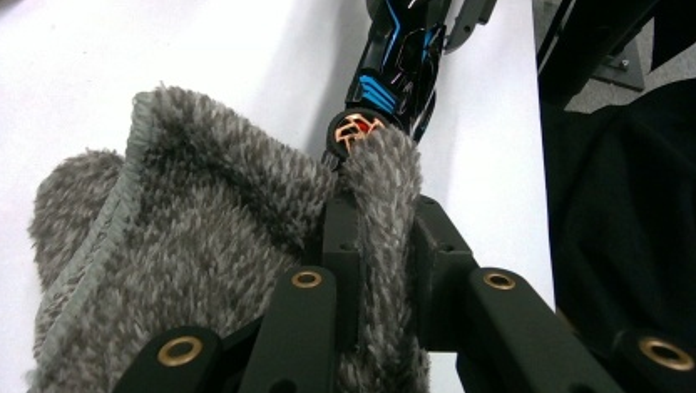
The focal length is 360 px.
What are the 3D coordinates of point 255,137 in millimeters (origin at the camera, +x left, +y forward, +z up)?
(33, 127, 21)

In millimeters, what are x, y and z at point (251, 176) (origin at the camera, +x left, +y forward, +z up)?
(32, 119, 7)

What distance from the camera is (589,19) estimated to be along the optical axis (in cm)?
40.5

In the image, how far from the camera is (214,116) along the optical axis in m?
0.13

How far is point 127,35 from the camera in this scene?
201 mm

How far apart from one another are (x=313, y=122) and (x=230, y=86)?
0.05m

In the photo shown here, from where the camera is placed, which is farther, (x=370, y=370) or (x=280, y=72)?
(x=280, y=72)

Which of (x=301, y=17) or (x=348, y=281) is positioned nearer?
(x=348, y=281)

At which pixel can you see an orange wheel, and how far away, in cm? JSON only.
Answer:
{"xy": [357, 129], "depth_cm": 12.0}

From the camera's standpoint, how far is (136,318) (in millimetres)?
99

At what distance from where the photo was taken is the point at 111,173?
0.428 feet

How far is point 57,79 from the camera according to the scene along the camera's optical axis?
7.24 inches

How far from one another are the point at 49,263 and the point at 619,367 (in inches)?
5.89

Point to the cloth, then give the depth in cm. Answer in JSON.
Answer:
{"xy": [203, 229], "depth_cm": 11.9}

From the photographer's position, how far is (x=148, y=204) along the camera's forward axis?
0.12 metres

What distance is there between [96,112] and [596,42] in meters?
0.50

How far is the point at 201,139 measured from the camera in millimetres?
124

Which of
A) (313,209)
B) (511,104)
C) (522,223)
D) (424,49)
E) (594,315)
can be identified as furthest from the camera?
(594,315)

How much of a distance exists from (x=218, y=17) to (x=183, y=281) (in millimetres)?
173
